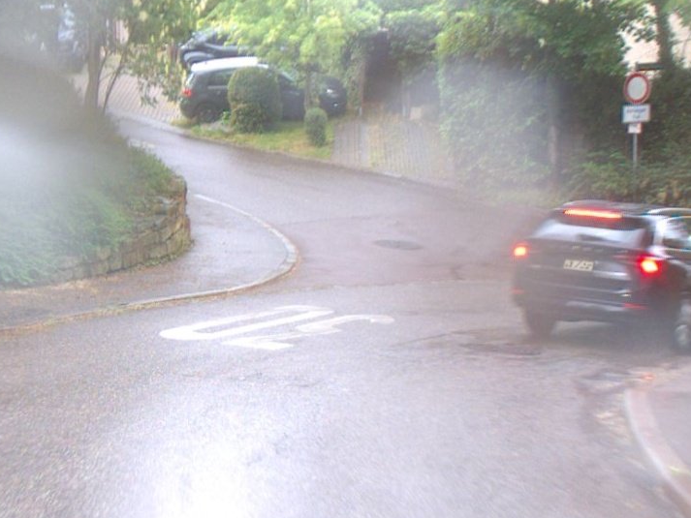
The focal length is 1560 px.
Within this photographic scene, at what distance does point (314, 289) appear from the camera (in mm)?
20068

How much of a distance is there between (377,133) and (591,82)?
24.4 ft

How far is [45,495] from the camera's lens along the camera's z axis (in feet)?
24.9

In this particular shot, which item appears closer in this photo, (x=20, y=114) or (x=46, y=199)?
(x=46, y=199)

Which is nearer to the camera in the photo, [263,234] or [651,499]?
[651,499]

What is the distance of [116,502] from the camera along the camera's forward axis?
24.6ft

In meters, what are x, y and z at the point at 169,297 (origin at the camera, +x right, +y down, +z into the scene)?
(-2.00, 0.42, 17.64)

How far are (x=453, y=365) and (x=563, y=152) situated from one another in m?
19.5

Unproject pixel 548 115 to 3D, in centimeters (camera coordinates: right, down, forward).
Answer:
(414, -282, 3255)

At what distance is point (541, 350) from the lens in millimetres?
16031

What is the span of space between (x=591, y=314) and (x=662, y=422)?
6.26m

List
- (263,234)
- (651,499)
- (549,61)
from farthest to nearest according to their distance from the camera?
(549,61), (263,234), (651,499)

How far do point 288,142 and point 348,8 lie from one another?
3.57 m

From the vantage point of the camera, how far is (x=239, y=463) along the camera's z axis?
862 centimetres

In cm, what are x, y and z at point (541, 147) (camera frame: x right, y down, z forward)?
(404, -221, 3286)

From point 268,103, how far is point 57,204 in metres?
18.8

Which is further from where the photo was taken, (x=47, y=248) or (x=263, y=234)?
(x=263, y=234)

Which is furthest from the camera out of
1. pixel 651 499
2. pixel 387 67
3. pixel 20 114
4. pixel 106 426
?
pixel 387 67

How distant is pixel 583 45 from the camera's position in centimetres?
3054

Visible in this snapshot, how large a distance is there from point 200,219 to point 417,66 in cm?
1387

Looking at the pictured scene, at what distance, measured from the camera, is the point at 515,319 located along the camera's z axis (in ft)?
55.5

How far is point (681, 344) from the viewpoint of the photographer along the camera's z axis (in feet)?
54.1

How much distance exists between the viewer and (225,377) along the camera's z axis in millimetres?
12329
